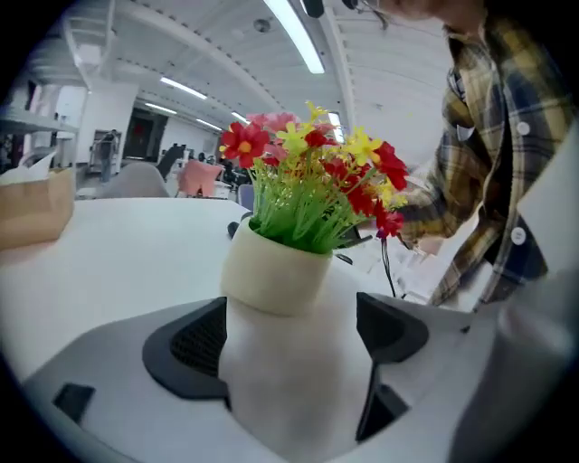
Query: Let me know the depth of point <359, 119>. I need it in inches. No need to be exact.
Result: 92 in, roughly.
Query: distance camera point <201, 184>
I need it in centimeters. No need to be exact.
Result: Its depth is about 199 cm.
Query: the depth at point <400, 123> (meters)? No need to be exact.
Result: Around 1.80 m.
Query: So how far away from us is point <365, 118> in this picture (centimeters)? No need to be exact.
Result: Approximately 219 cm.
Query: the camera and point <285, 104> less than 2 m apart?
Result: No.
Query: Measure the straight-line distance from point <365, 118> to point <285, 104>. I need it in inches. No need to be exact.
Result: Estimated: 77 in.
